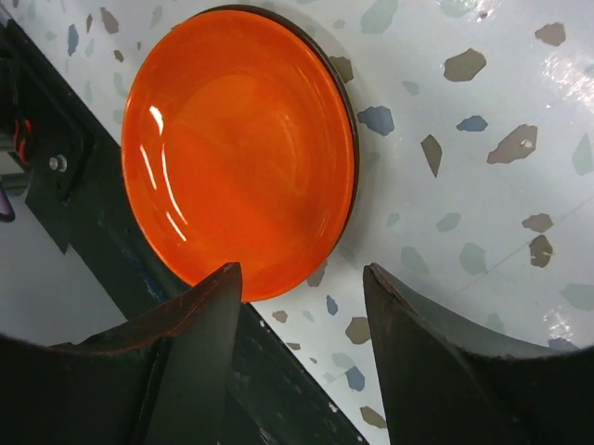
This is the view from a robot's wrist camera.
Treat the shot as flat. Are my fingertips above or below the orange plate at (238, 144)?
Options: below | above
below

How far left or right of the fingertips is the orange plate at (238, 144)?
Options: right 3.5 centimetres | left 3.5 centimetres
left 3.5 centimetres

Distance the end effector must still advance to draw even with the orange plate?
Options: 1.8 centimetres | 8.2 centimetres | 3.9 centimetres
8.2 centimetres

